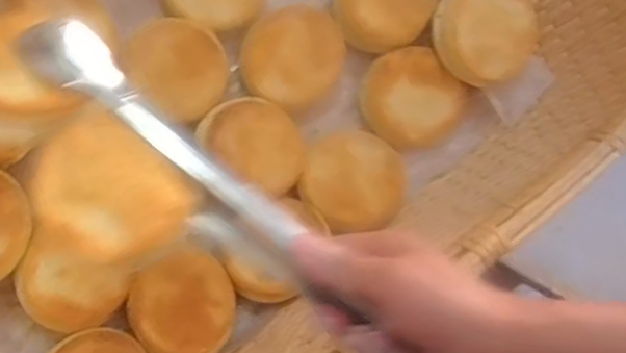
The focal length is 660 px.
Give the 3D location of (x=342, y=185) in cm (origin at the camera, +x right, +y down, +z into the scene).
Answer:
(2.6, 0.9, 63.7)

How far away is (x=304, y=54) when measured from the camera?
2.118ft

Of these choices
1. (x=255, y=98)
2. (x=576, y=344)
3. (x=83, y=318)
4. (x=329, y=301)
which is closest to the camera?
(x=576, y=344)

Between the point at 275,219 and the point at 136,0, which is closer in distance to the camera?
the point at 275,219

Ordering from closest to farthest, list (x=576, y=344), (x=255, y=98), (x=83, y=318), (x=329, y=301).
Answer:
(x=576, y=344), (x=329, y=301), (x=83, y=318), (x=255, y=98)

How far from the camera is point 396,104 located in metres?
0.66

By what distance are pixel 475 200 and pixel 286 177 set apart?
0.574 feet

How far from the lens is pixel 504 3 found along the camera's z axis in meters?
0.65

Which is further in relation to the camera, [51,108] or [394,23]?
[394,23]

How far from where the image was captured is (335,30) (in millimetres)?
653

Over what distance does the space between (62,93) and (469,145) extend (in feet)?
1.45

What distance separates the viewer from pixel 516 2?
0.66 m

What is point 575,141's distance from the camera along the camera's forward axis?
0.63 m

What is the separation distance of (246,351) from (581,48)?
0.44m

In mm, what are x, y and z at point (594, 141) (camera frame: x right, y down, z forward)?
(234, -30, 585)

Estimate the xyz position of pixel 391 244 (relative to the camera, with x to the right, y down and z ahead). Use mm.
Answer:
(45, 40, 394)

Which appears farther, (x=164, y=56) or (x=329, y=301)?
(x=164, y=56)

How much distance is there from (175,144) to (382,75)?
294 mm

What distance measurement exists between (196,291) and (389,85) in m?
0.27

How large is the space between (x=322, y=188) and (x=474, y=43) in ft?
0.64

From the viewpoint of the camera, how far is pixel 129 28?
64.8cm

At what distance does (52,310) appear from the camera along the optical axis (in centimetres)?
53.2

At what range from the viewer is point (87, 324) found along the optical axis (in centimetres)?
54.4
